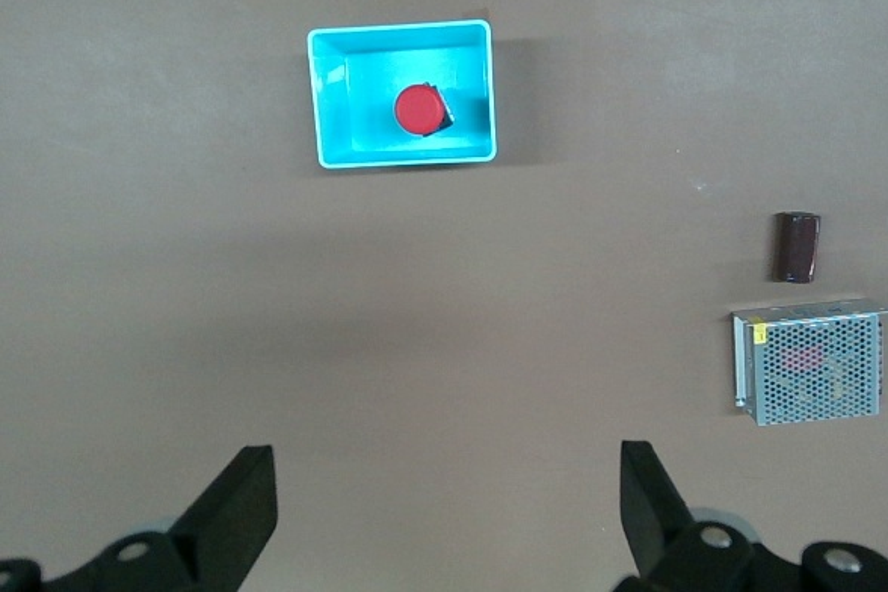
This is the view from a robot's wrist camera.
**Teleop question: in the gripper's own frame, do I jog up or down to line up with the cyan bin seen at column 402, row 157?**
up

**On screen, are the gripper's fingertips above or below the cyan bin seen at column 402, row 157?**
below

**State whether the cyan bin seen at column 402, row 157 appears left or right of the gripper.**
left

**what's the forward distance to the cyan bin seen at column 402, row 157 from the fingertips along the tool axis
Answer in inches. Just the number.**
13.3

